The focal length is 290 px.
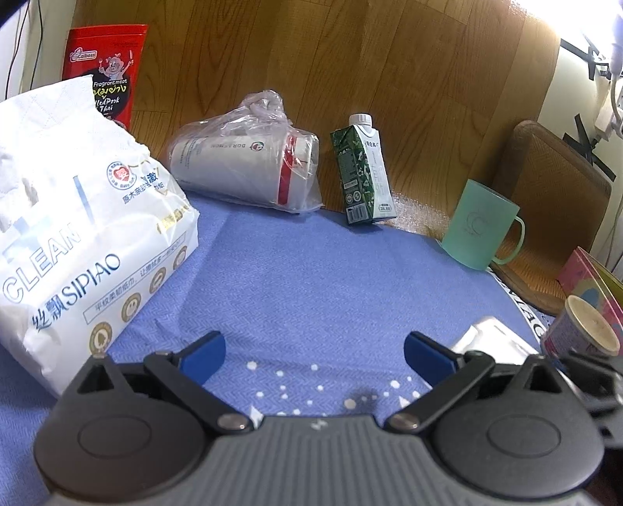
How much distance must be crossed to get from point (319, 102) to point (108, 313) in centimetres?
34.0

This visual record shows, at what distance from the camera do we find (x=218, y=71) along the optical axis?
30.2 centimetres

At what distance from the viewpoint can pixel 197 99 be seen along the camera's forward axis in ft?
1.059

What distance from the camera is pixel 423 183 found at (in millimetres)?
399

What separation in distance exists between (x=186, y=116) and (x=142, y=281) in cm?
30.7

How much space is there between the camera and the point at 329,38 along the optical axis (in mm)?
282

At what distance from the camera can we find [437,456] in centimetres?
4.8

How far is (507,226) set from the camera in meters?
0.313

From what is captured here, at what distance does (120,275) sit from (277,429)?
0.366 ft

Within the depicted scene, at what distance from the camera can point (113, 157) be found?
13.1 centimetres

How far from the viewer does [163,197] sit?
0.512 ft

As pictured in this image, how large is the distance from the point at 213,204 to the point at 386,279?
0.187 m

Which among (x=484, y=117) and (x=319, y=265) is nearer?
(x=319, y=265)

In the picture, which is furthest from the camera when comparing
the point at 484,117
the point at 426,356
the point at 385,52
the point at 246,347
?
the point at 484,117

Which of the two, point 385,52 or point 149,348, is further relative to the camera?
point 385,52

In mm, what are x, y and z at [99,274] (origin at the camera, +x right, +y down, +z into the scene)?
(-101, 4, 106)

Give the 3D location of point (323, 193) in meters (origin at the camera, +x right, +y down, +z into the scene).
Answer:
(0.006, -0.091, 0.354)

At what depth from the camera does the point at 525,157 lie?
1.112 feet

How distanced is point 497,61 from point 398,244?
1.046ft

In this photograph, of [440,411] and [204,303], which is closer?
[440,411]

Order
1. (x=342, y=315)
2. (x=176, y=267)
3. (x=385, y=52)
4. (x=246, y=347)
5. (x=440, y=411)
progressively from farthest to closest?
1. (x=385, y=52)
2. (x=342, y=315)
3. (x=176, y=267)
4. (x=246, y=347)
5. (x=440, y=411)

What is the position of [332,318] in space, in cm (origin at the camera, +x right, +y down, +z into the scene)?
(0.9, 3.5, 19.5)

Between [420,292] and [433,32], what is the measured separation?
338 mm
